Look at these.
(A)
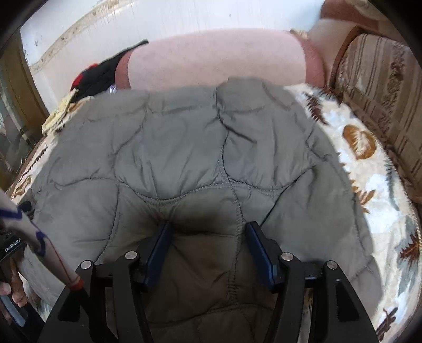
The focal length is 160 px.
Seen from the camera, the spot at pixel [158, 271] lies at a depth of seventy-two millimetres.
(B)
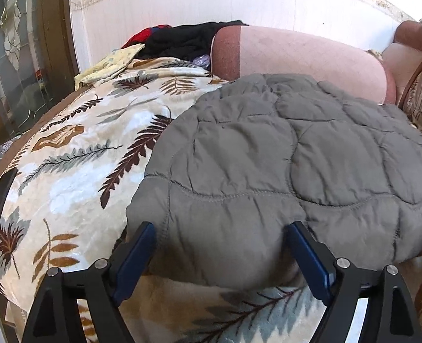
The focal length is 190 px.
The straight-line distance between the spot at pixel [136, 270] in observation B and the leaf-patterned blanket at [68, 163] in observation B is three hundred eleven millimetres.
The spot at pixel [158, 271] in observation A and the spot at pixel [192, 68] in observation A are five hundred fifty-seven millimetres apart.
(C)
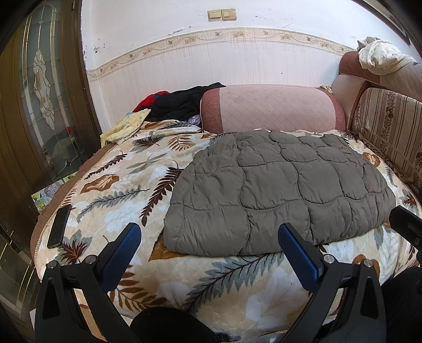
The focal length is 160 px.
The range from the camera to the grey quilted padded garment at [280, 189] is two hundred forty-three millimetres.
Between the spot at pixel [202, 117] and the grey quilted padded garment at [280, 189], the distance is six hundred seventy-two millimetres.
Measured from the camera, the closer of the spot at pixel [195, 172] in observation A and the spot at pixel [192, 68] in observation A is the spot at pixel [195, 172] in observation A.
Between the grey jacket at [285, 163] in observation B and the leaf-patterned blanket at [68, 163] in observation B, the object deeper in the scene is the leaf-patterned blanket.
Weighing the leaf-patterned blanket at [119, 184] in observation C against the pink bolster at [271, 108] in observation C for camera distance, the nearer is the leaf-patterned blanket.
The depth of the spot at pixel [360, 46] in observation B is six hundred six millimetres.
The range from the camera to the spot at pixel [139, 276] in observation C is two hundred twenty-nine millimetres.
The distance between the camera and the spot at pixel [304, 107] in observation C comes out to six hundred sixty-seven millimetres.
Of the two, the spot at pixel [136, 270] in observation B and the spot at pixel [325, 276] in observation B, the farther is the spot at pixel [136, 270] in observation B.
